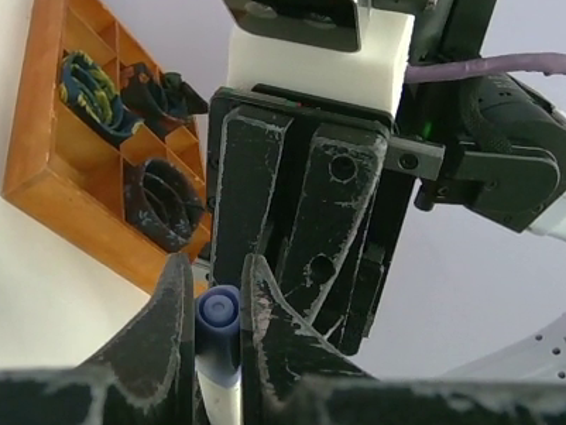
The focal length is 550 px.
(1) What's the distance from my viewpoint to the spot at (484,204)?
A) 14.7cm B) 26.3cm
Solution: B
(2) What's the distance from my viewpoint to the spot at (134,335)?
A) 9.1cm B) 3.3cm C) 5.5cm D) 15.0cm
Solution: A
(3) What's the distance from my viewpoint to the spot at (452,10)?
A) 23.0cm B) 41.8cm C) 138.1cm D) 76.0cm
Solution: A
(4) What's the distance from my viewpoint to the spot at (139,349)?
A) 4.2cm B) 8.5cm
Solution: B
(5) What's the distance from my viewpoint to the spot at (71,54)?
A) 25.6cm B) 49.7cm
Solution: B
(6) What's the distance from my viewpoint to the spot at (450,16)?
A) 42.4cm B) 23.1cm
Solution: B
